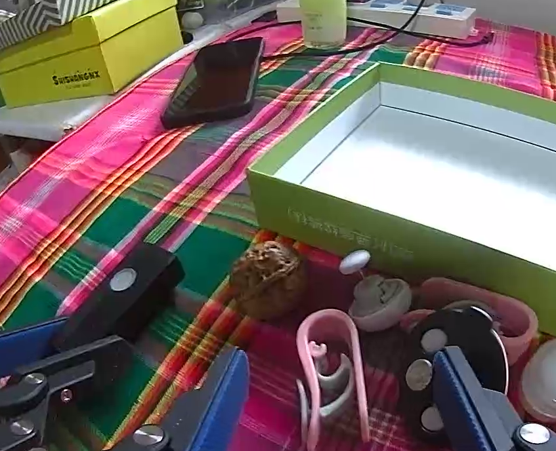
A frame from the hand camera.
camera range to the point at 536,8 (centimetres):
45
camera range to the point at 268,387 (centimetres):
14
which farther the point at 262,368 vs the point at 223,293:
point at 223,293
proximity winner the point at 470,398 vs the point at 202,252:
point at 470,398
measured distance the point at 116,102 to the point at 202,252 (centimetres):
26
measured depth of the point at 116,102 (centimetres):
38
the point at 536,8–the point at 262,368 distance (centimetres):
63
